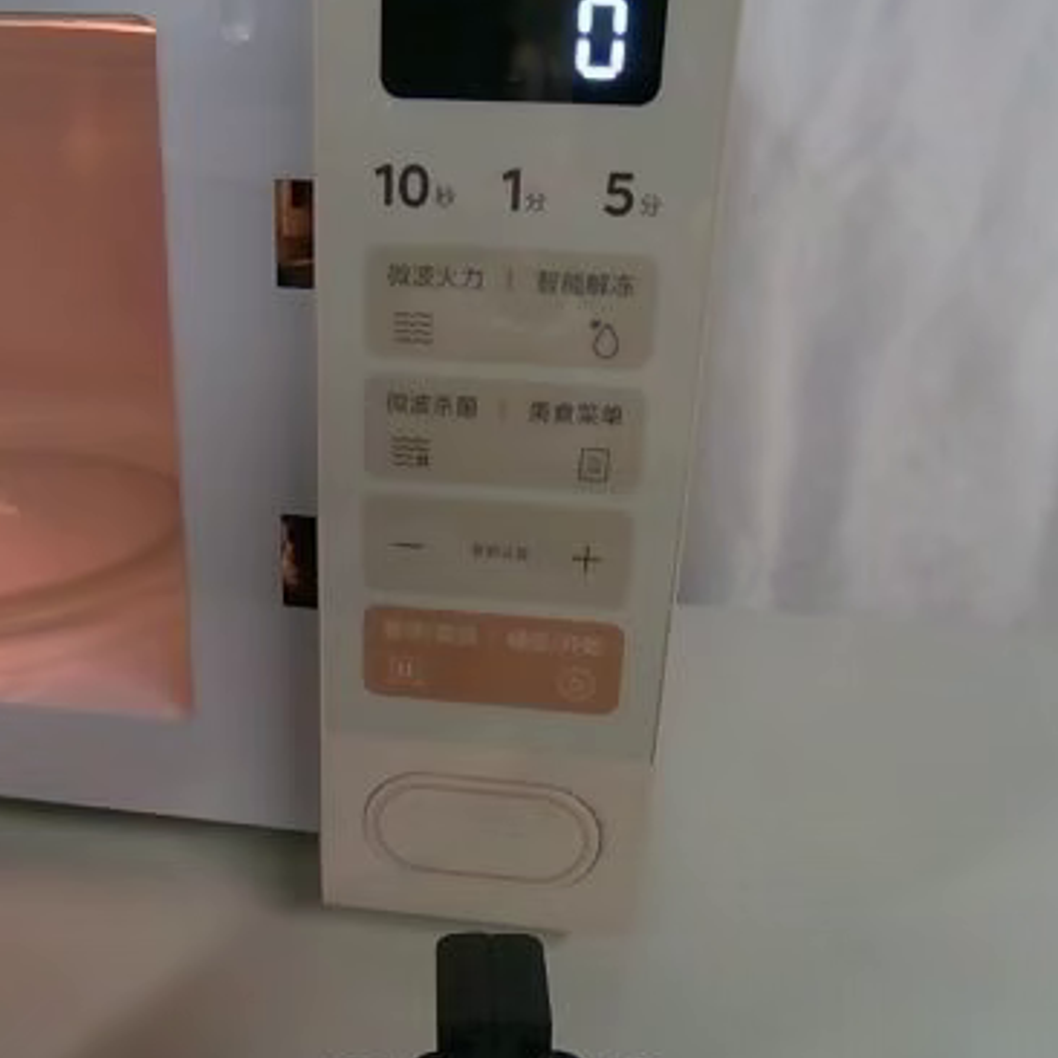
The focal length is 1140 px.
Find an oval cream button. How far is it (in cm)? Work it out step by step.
Position in the image: (455, 825)
Edge pixels: (367, 817), (597, 839)
Size in the image = sqrt((597 - 367)^2 + (839 - 817)^2) = 231 px
True size: about 5.6 cm
Distance from the camera = focal length * true size / size in the image = 1140 * 5.6 / 231 = 27.6 cm
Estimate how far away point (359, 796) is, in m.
0.278
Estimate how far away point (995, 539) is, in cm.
56.3
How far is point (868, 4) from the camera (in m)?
0.486
